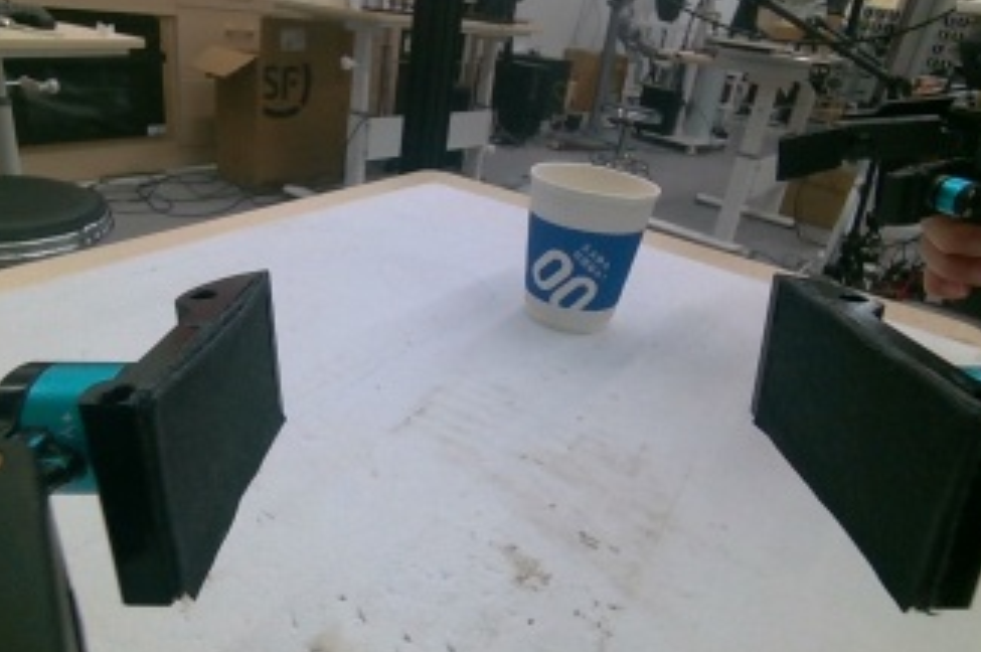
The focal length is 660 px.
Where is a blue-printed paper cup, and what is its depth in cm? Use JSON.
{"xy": [590, 200], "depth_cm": 36.8}
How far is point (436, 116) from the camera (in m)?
1.47
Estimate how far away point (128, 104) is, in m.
2.56
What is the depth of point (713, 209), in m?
3.31
